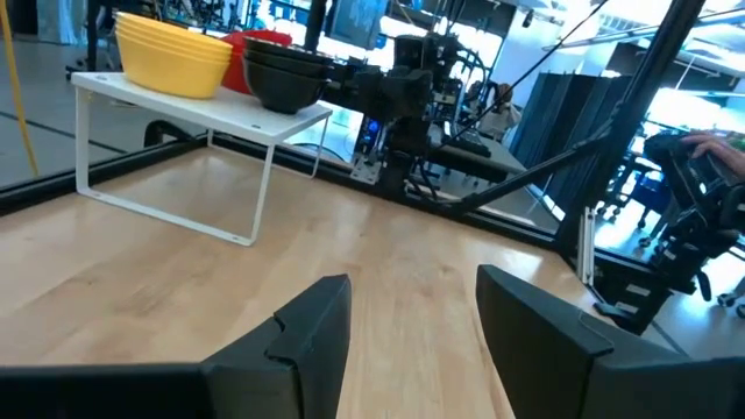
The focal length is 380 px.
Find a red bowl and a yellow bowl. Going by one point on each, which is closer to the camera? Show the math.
Red bowl: at (234, 79), depth ≈ 55.1 cm
Yellow bowl: at (177, 75), depth ≈ 39.6 cm
Depths: 39.6 < 55.1
Closer to the camera: yellow bowl
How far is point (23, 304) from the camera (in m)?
0.278
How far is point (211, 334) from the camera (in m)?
0.305
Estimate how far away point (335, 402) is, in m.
0.086
